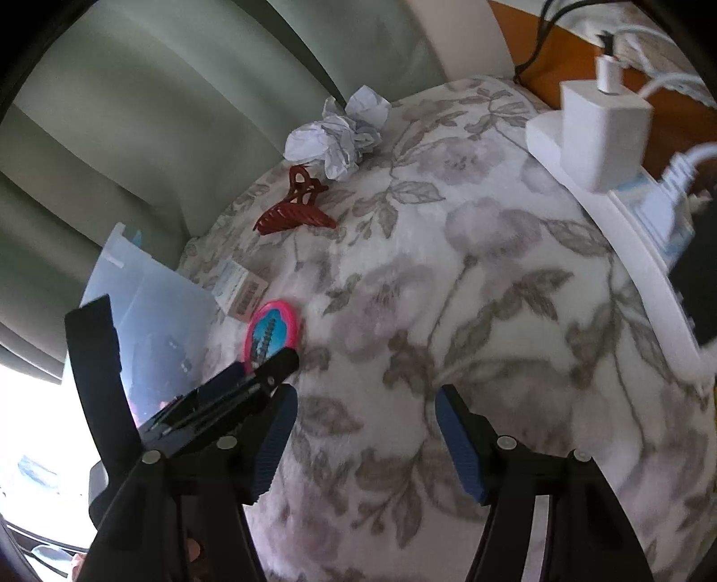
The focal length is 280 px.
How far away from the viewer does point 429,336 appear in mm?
146

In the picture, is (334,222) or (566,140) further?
(334,222)

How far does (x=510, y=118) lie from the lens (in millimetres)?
167

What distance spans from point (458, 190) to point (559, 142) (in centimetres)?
8.2

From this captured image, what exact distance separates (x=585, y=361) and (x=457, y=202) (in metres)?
0.128

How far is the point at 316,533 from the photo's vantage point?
13.4 cm

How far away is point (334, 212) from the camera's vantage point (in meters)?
0.238

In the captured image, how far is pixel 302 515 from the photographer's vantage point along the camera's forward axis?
14.4 cm

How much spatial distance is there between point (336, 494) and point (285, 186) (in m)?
0.346

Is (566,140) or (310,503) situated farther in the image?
(310,503)

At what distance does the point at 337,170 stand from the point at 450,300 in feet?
0.499

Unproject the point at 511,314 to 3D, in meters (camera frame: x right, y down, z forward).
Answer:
(0.075, -0.001, 0.125)

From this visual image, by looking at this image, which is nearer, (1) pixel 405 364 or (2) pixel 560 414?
(2) pixel 560 414

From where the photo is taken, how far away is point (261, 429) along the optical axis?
3.29 inches

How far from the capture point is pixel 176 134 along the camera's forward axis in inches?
9.83

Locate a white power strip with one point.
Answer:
[628,220]

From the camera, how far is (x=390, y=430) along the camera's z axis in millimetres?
138

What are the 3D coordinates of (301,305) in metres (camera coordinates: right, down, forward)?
(-0.048, -0.008, 0.215)
